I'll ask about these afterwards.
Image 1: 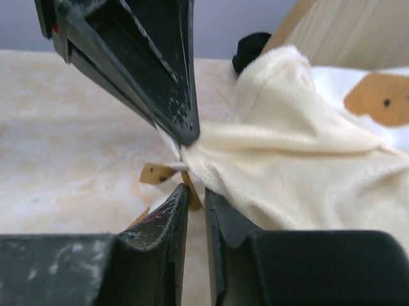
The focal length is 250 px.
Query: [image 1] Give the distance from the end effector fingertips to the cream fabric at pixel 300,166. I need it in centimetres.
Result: 6.1 centimeters
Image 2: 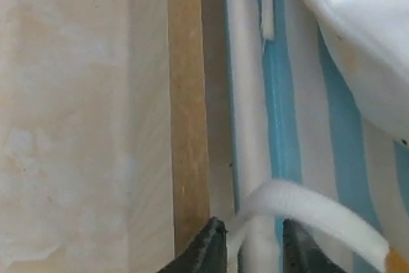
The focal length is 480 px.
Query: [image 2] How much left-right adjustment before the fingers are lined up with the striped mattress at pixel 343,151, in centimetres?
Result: 4.5 centimeters to the right
